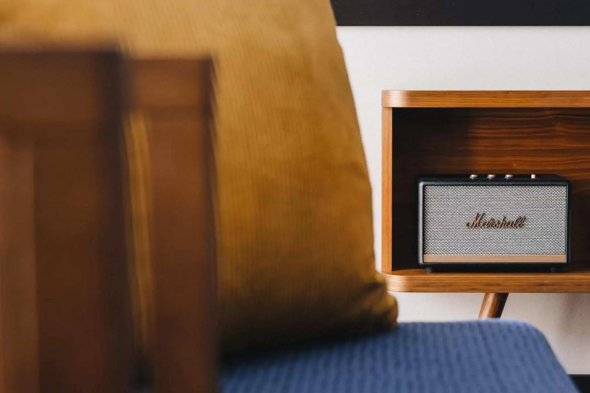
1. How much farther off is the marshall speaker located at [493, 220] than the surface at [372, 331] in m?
About 0.47 m.
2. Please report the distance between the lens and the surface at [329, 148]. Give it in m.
About 1.26 m.
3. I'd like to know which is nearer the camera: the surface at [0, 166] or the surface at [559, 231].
The surface at [0, 166].
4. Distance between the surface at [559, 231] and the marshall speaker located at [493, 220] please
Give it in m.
About 0.11 m.
